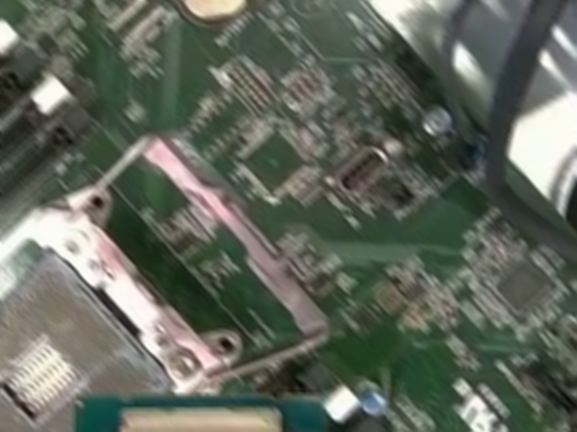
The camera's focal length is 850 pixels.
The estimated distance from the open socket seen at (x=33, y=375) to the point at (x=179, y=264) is 54 millimetres.
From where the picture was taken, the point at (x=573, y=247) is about 250 millimetres away.
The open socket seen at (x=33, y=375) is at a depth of 242 millimetres.
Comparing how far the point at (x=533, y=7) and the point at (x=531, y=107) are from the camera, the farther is the point at (x=531, y=107).
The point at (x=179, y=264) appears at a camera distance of 245 millimetres.
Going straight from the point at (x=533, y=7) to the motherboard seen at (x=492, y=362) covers 115 millimetres.
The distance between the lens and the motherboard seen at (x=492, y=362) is 259 millimetres.
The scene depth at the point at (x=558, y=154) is 271 millimetres.
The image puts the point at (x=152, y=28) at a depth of 239 millimetres.
